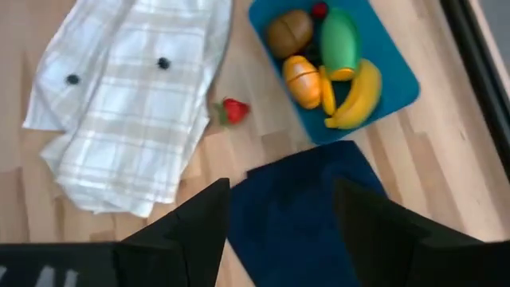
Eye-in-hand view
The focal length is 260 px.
Input: Measuring the gap starting at the gripper and ending at the banana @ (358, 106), which direction would the ruler point, from the camera's view, left or right?
Output: Right
Input: If a wiper moved leftward across the whole photo, which would it pass later, the banana or the red strawberry @ (233, 108)?
Output: The red strawberry
